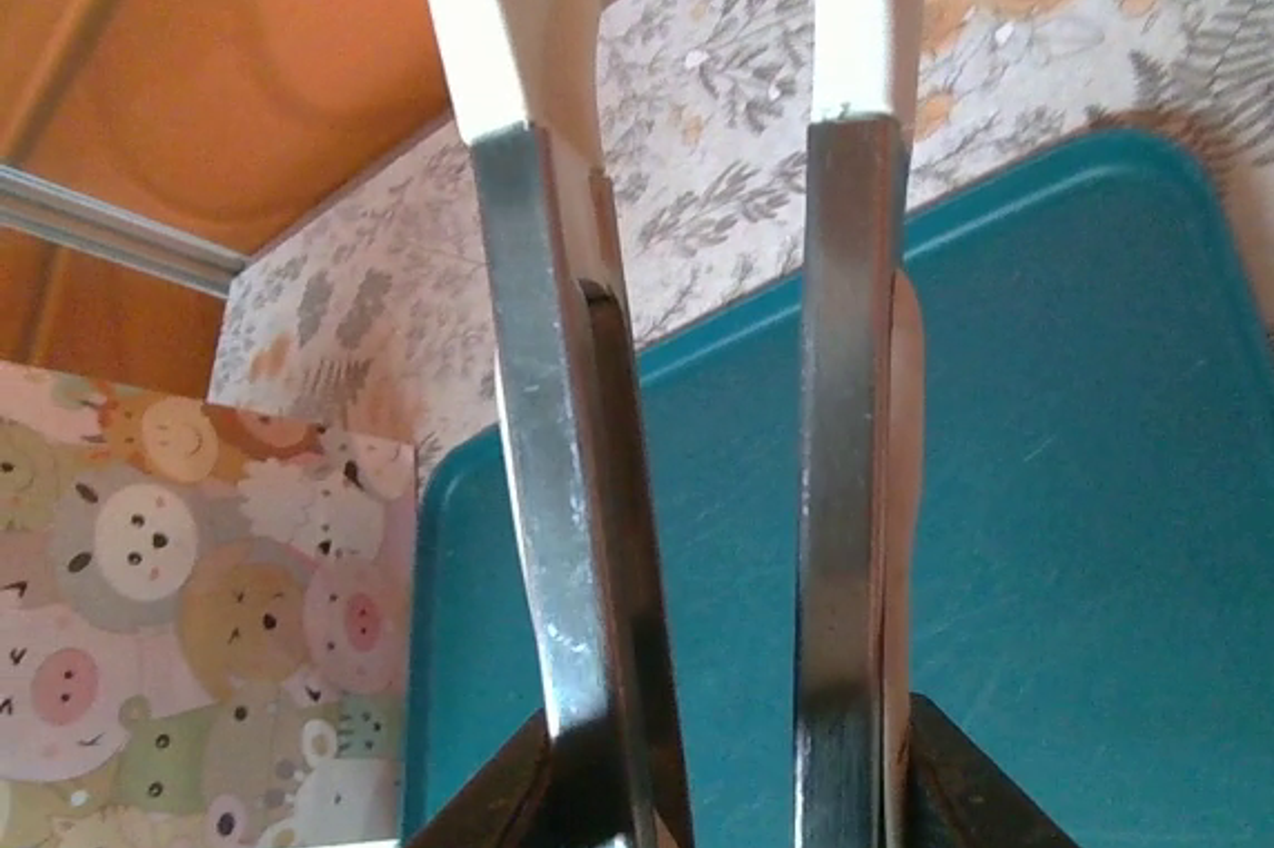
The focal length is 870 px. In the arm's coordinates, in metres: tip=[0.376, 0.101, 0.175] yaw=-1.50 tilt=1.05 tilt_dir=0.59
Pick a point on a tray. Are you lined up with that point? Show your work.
Tray: at (1141, 630)
Where the gripper would land if lowered straight down: (1163, 761)
Gap right in the picture: about 0.001 m
Gap up in the picture: about 0.030 m
Picture right, in the arm's axes = (cos(yaw), sin(yaw)) = (cos(-1.50), sin(-1.50)) = (0.071, -0.997)
Picture up, in the arm's axes = (-sin(yaw), cos(yaw)) = (0.997, 0.071)
Move = gap right * picture right + gap up * picture up = 0.001 * (0.071, -0.997) + 0.030 * (0.997, 0.071) = (0.030, 0.001) m
Goal = tip + move = (0.376, 0.101) + (0.030, 0.001) = (0.406, 0.102) m
Length of the move = sqrt(0.030^2 + 0.001^2) = 0.030 m
Lined up (within 0.02 m)? 0.030 >= 0.02, so no
